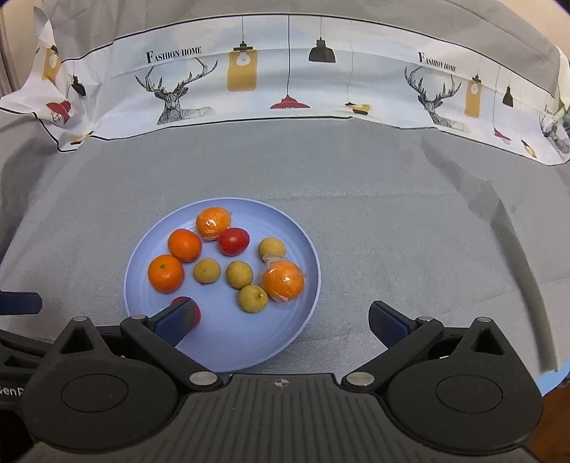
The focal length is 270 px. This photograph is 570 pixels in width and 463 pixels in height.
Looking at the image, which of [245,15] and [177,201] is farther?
[245,15]

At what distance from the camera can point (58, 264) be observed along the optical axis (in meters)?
0.27

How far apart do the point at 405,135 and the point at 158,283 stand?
1.587 ft

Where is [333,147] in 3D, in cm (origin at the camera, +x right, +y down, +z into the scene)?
(8.4, -15.1, 42.0)

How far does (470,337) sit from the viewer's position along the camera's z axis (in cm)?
6.7

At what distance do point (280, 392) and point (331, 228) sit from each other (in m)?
0.28

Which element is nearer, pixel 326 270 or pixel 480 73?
pixel 326 270

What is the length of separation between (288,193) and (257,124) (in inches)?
7.34

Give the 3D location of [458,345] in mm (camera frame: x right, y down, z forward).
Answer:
(54, 33, 64)

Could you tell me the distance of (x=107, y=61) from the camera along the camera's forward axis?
411 mm

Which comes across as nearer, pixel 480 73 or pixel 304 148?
pixel 304 148

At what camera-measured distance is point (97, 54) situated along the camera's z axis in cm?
39.1

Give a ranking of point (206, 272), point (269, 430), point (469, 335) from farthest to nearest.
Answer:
point (206, 272) → point (469, 335) → point (269, 430)

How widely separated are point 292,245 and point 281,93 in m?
0.40

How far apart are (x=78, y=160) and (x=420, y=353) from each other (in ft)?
1.87

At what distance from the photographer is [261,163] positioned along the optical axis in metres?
0.39

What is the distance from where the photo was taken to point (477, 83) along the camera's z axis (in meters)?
0.49

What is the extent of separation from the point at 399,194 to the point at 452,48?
0.50 metres

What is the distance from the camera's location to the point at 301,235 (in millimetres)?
284

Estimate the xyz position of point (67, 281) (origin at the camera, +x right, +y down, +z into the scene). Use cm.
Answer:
(-27.3, 5.4, 25.4)

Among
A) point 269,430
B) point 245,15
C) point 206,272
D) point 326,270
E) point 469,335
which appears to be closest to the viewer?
point 269,430

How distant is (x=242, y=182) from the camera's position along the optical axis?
366mm

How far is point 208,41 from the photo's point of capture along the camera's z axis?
1.454 feet
